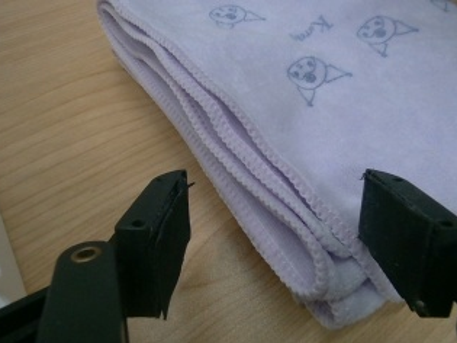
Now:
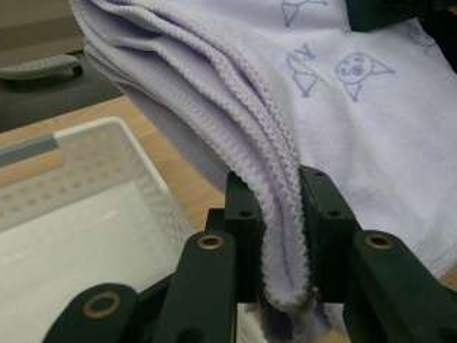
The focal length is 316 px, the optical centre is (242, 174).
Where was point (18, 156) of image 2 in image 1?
out of view
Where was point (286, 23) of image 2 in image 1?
out of view
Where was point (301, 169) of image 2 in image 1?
moved
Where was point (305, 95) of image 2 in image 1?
moved
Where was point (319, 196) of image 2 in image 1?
on the gripper
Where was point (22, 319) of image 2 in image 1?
out of view
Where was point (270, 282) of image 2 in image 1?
moved
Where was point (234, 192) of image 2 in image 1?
on the gripper
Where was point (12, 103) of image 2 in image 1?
out of view
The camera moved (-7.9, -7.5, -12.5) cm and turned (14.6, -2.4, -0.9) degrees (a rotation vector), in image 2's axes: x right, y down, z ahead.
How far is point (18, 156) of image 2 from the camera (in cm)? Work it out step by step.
Match in image 1: out of view, so can't triangulate
Estimated depth ≈ 29.6 cm
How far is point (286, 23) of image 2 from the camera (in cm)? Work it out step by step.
Match in image 1: out of view, so can't triangulate
Estimated depth ≈ 17.0 cm
